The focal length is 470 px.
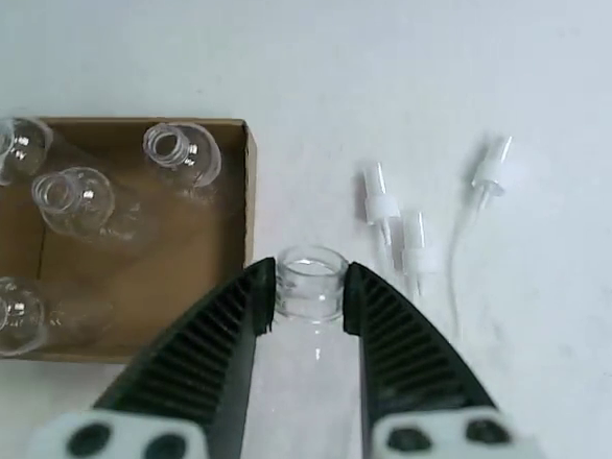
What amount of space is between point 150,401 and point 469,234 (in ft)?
0.964

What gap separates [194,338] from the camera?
10.4cm

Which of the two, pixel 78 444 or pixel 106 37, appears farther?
pixel 106 37

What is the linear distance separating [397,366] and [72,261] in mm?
311

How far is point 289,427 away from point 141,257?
0.158 m

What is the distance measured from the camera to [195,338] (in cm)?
10.5

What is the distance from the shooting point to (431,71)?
0.372 metres

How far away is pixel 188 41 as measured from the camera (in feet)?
1.265

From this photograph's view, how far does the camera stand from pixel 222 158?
1.180 feet

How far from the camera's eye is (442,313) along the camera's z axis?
0.330 meters

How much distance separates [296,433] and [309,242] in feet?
0.429

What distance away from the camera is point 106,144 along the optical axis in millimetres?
354

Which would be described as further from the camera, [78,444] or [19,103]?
[19,103]

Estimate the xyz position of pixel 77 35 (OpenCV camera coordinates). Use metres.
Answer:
(-0.186, -0.158, 0.391)

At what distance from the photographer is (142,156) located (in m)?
0.362

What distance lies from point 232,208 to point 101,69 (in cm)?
15.9

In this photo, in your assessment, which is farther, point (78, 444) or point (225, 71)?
point (225, 71)

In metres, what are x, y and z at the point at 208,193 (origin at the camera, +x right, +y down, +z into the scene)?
(-0.072, -0.027, 0.352)

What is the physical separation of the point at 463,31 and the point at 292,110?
0.153m

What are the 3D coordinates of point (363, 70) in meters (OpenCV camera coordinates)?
(0.046, -0.127, 0.375)

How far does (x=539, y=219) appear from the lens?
34.0 centimetres
